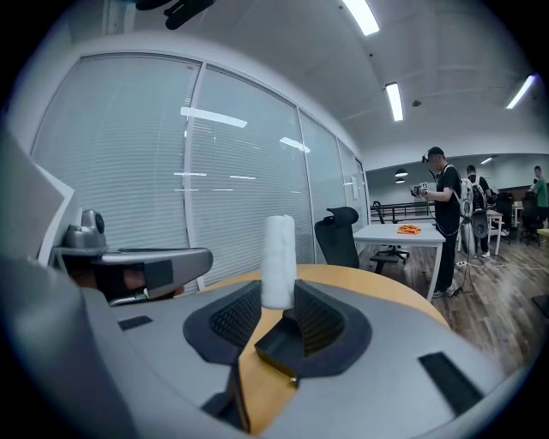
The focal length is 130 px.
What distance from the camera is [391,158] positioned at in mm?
2935

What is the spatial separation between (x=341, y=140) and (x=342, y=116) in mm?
1186

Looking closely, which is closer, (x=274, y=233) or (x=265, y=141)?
(x=274, y=233)

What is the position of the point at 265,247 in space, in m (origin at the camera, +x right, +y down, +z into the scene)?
(-0.010, 0.027, 0.121)

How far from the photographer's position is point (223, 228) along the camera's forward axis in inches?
29.10

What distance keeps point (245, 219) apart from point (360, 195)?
126.21 inches

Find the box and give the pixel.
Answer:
(277, 346)

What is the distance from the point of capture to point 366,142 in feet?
10.716

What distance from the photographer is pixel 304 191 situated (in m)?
1.268

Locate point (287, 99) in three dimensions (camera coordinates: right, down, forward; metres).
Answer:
(0.135, -1.369, 1.178)

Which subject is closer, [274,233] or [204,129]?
[274,233]

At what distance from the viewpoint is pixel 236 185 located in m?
0.803

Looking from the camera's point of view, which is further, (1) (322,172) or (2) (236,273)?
(1) (322,172)

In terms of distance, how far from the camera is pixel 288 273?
11.1cm

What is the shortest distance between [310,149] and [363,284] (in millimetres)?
1460

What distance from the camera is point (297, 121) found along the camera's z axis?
1.294 metres

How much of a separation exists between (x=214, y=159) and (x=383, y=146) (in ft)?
15.281

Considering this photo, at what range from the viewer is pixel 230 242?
0.762 metres
